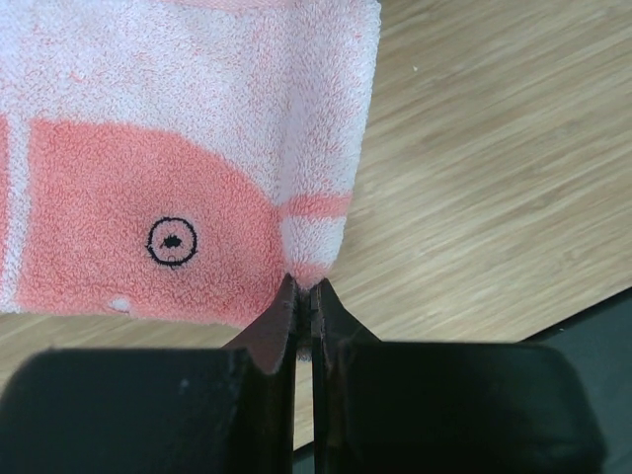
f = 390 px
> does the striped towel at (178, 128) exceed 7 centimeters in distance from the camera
yes
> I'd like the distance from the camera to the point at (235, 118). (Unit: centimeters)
about 15.2 centimeters
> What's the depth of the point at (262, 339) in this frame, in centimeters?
about 8.8 centimeters
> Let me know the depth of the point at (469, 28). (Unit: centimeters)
about 17.2 centimeters
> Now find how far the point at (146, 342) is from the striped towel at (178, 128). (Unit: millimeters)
about 101 millimeters
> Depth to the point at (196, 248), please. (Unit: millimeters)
about 157 millimeters
